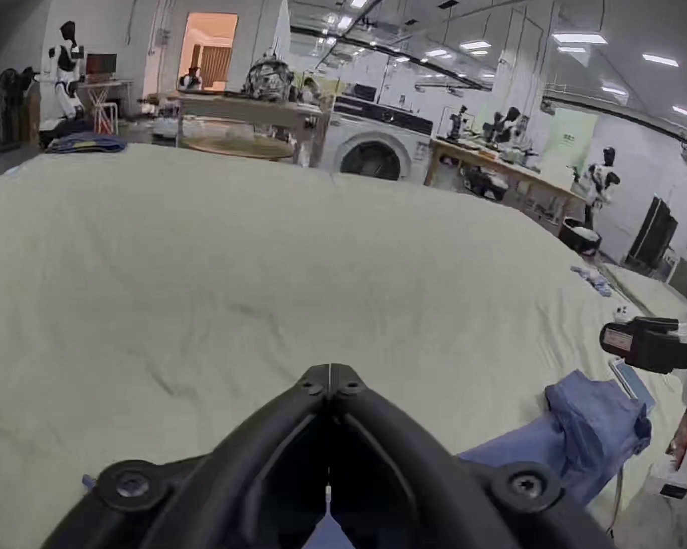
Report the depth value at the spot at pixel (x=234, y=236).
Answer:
The depth is 0.46 metres.
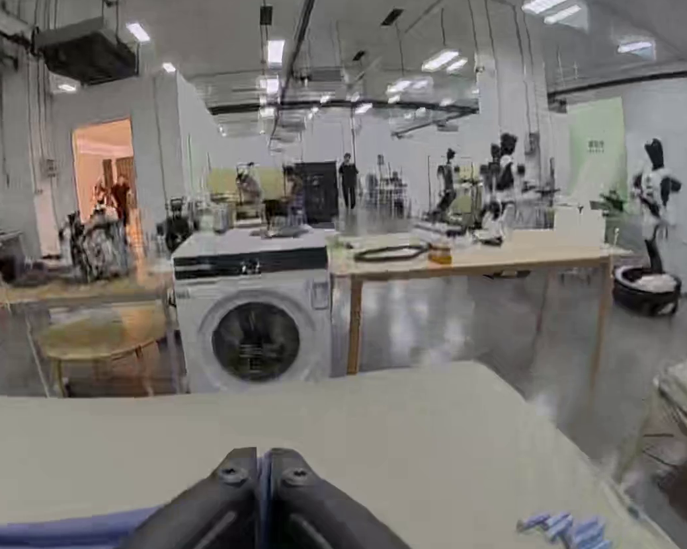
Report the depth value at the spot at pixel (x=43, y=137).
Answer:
The depth is 4.52 metres.
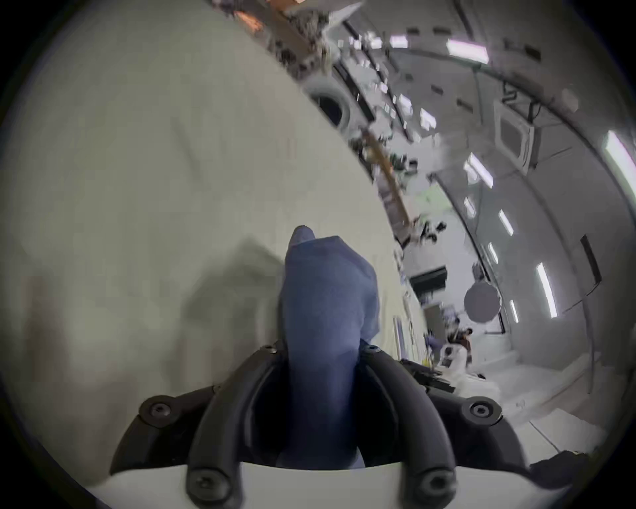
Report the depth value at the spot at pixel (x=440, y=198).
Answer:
The depth is 4.60 metres.
